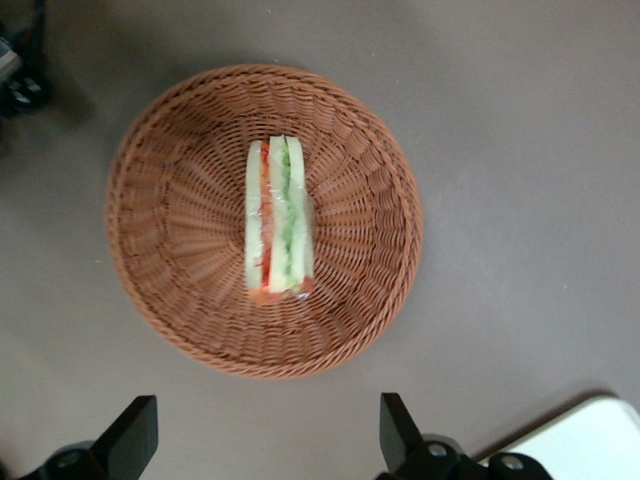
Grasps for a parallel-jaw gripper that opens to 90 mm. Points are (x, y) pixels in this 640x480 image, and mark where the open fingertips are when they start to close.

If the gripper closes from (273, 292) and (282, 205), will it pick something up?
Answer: No

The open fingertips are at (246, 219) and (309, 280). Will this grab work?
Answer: No

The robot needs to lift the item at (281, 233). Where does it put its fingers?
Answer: [[235, 260], [321, 240]]

